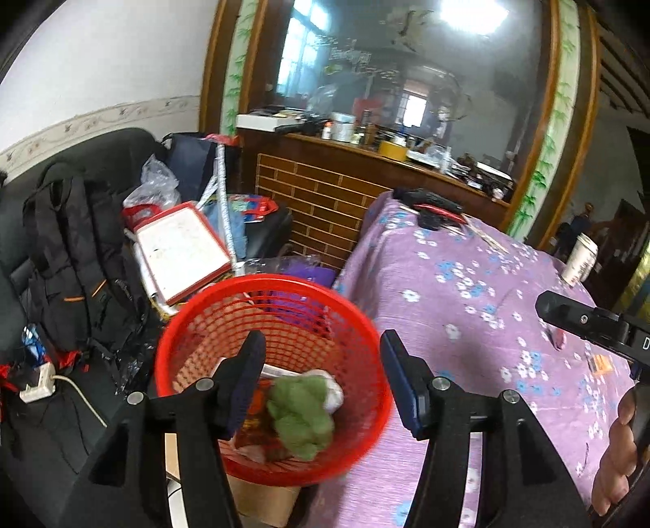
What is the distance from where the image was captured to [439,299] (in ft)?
1.17

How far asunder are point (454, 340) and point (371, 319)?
0.388ft

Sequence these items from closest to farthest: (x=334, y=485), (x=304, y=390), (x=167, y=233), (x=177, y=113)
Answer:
(x=334, y=485)
(x=304, y=390)
(x=167, y=233)
(x=177, y=113)

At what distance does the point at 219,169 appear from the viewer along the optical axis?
2.609 ft

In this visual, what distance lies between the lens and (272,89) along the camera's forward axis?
0.96 m

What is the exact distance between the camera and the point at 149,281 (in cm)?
53.0

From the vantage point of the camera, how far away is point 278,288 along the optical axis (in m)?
0.27

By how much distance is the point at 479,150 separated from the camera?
827mm

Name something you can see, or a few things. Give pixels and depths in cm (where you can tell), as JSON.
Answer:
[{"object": "paper cup", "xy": [581, 260]}, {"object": "green fuzzy cloth", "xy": [303, 418], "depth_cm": 20.1}, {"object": "red-framed white tray", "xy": [182, 248], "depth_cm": 61.2}, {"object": "red mesh basket", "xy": [194, 320]}, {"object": "red snack bag", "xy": [254, 430]}, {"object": "cardboard box", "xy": [264, 499]}]

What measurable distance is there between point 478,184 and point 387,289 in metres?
0.74

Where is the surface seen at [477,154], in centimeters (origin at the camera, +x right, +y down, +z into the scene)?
(66.0, -49.5, 84.0)

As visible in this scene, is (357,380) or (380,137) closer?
(357,380)

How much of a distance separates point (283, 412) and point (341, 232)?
87.9 centimetres

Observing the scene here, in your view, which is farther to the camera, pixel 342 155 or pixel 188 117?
pixel 188 117

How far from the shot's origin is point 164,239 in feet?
2.02

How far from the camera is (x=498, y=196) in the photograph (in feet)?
2.39

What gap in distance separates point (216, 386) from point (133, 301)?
61.5 cm

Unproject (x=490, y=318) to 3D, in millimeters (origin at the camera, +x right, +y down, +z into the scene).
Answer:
(274, 80, 341)
